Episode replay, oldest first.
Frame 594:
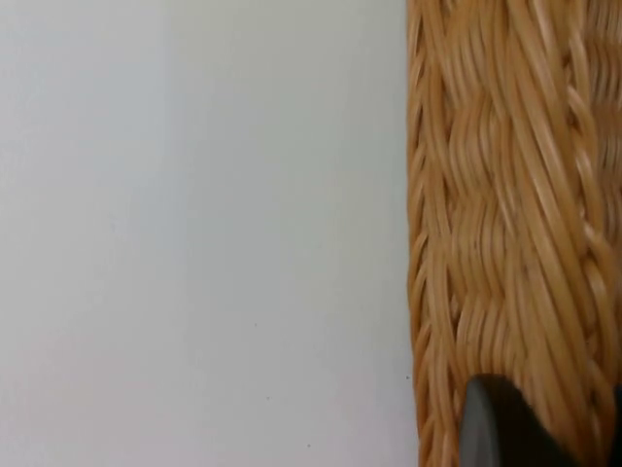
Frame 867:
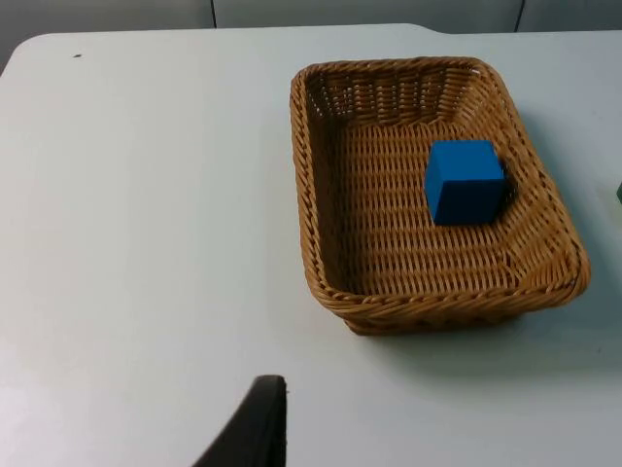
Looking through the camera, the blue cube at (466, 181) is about 47.9 centimetres away.
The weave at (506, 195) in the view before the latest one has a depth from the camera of 11.2 centimetres.
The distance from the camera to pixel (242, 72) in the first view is 18.3 centimetres.
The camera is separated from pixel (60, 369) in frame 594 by 15.5 centimetres.
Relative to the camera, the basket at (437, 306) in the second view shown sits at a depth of 39.7 centimetres.
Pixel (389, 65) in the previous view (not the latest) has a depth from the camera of 19.7 centimetres.
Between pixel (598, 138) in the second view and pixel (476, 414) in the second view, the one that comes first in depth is pixel (476, 414) in the second view.
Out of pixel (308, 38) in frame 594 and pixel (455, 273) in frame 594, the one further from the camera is pixel (308, 38) in frame 594.
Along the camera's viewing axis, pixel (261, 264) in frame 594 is 18.0 centimetres out.
